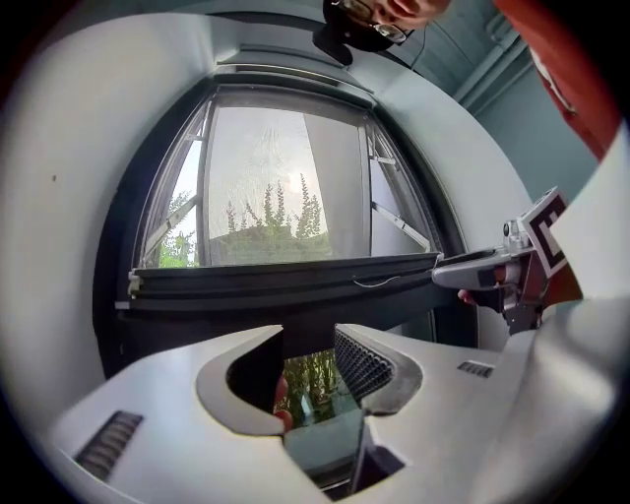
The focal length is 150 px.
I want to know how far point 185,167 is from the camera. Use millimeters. The depth is 324 mm.
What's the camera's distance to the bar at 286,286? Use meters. Roughly 0.196 m from the viewpoint.
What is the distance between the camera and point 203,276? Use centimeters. That's 16.8 cm.
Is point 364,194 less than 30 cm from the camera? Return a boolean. False
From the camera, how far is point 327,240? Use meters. Approximately 0.618 m.
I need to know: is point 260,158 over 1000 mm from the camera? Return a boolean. False
